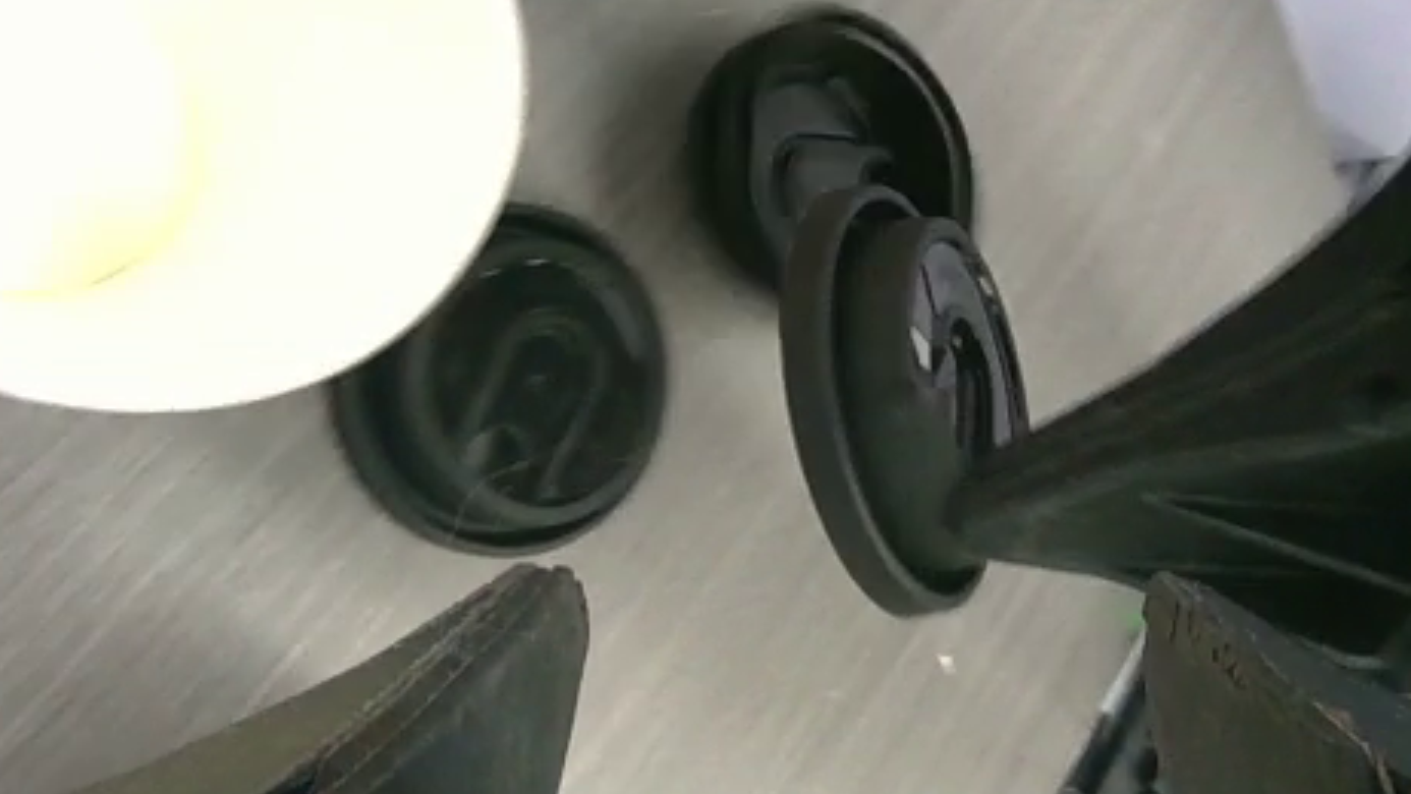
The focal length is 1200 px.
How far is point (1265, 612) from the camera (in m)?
0.218
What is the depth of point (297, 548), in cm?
27.3
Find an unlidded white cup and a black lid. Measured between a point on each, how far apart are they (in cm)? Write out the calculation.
Unlidded white cup: pixel (93, 87), depth ≈ 21.7 cm
Black lid: pixel (499, 429), depth ≈ 28.4 cm
Offset across the image ≈ 8.2 cm
Depth offset = 28.4 - 21.7 = 6.7 cm
Total distance = √(offset across the image² + depth offset²) = √(8.2² + 6.7²) = 10.6 cm
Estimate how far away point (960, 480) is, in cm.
22.3
